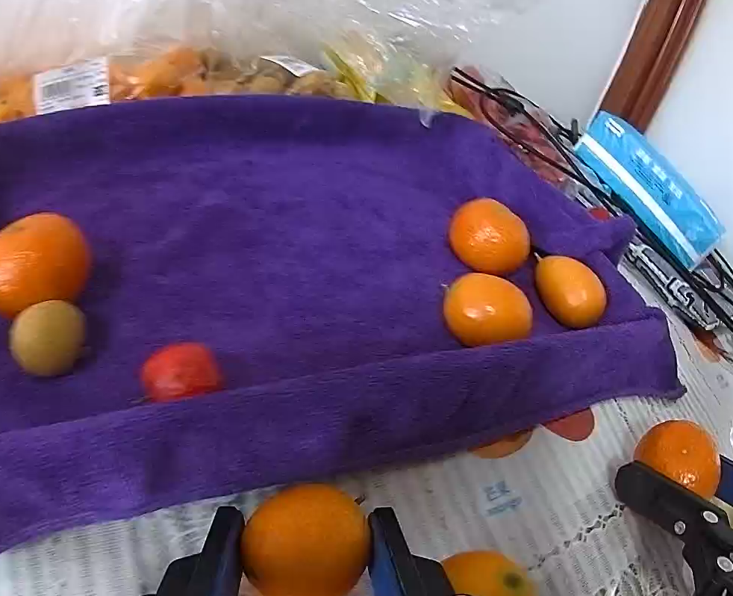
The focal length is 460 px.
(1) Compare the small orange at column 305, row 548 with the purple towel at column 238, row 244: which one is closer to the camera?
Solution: the small orange
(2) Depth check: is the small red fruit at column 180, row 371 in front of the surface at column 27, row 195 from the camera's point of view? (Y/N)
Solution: Y
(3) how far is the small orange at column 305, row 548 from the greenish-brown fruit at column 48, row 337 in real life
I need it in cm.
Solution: 9.8 centimeters
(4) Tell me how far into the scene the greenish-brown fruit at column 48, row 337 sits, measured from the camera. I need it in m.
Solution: 0.115 meters
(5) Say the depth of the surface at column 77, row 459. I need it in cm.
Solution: 8.3 centimeters
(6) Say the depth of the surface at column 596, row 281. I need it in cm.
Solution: 21.4 centimeters
